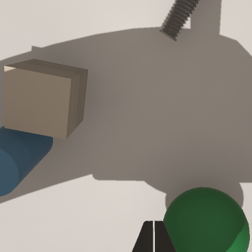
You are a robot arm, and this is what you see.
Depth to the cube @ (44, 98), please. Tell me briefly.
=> Roughly 6.1 inches.
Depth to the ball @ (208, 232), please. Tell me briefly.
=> Roughly 6.0 inches.
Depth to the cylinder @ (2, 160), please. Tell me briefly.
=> Roughly 6.1 inches.
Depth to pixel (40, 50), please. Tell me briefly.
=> Roughly 7.2 inches.
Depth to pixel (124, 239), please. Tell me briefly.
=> Roughly 8.8 inches.
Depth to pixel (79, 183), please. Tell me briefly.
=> Roughly 8.3 inches.
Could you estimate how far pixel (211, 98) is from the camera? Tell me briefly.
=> Roughly 7.0 inches.
